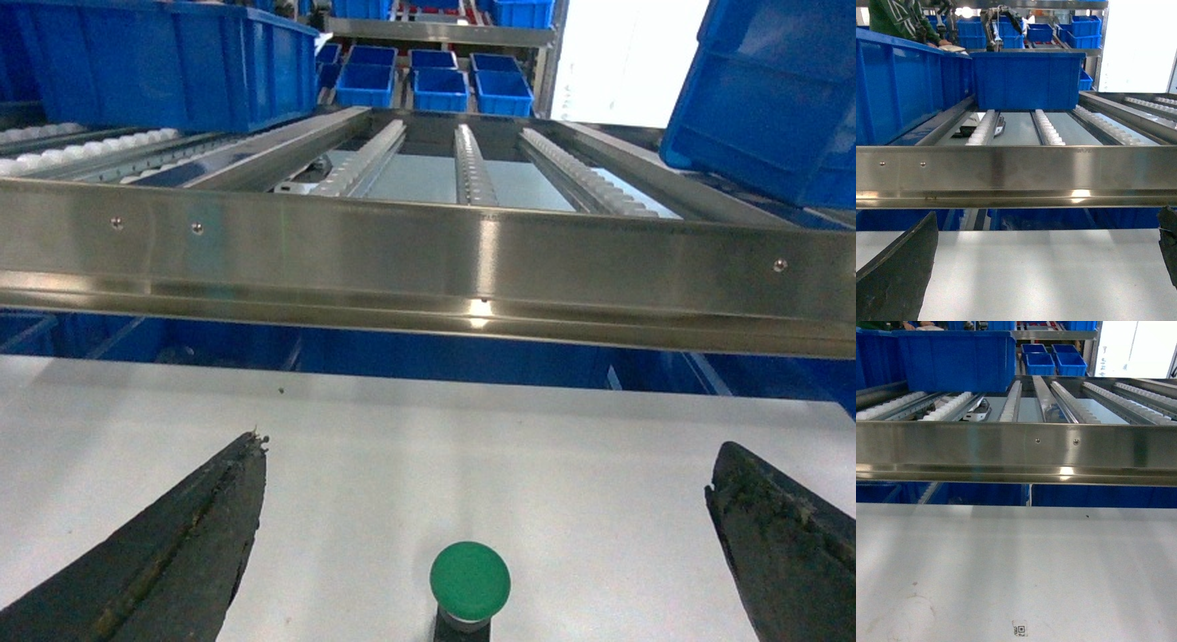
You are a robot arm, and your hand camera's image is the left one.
Measured along the approach axis, the fingertips are short of the green button seen at (x=468, y=579) by 81 mm.
